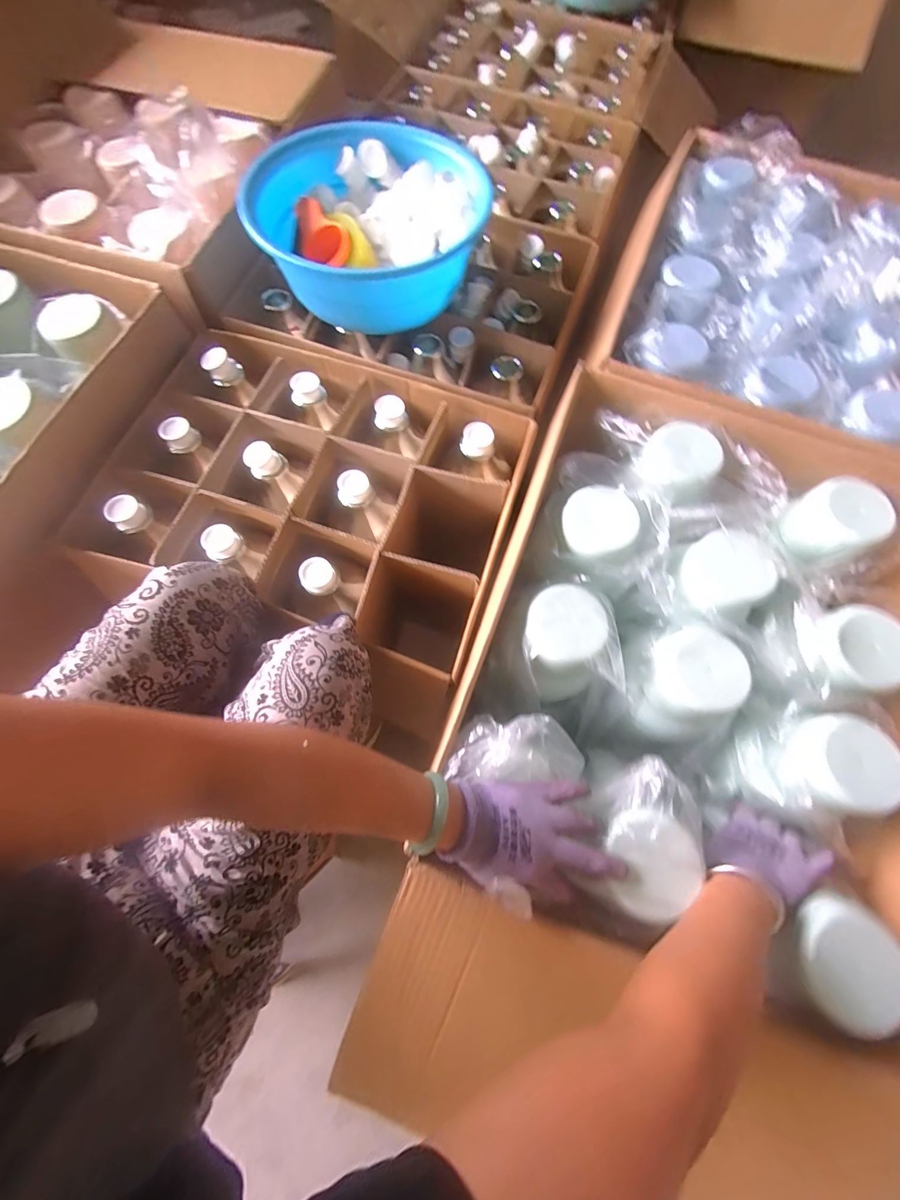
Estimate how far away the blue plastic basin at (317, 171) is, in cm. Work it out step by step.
Opposite edges: (235, 208), (492, 208)
Actual span ~ 42.1 cm
Apparent span = 492 - 235 = 257 px
Focal length ~ 410 px
Distance = focal length * actual span / apparent span = 410 * 42.1 / 257 = 67.2 cm
